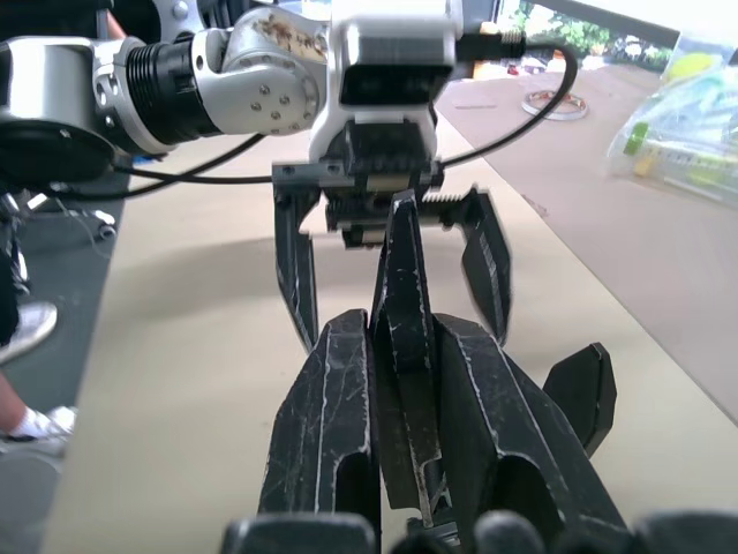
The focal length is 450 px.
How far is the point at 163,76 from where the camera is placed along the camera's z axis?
25.2 cm

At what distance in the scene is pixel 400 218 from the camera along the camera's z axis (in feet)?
0.299

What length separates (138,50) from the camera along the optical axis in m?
0.257

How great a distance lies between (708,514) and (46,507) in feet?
0.937

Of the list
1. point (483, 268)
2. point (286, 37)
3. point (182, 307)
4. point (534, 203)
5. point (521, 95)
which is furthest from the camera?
point (521, 95)

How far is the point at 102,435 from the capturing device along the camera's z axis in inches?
10.10

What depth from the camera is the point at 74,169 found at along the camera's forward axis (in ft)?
0.884

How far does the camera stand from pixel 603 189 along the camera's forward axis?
1.485 ft

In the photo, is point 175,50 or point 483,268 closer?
point 483,268

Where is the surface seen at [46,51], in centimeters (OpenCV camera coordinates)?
(-18.0, -12.5, 24.8)

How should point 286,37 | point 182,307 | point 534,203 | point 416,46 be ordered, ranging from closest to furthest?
1. point 416,46
2. point 286,37
3. point 182,307
4. point 534,203

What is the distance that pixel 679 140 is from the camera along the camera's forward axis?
43.3 cm

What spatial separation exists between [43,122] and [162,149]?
64 millimetres

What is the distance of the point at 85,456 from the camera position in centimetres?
24.7

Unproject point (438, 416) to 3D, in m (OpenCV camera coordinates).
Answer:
(0.013, 0.026, 0.083)

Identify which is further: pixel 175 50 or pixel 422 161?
pixel 175 50

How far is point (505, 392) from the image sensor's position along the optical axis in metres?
0.065

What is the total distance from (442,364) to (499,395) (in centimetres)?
1.9

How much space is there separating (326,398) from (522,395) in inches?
1.12

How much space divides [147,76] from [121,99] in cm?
2.0

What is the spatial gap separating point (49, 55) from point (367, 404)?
293 mm

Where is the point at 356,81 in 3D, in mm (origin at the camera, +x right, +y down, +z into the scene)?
(-4, -70, 164)

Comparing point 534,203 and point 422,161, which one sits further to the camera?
point 534,203
